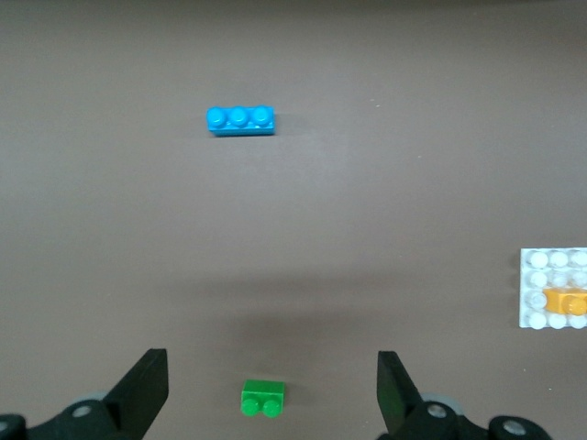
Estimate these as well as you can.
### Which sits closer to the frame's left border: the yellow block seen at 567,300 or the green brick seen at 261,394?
the green brick

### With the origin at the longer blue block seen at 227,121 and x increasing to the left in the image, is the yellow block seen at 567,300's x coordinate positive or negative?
negative

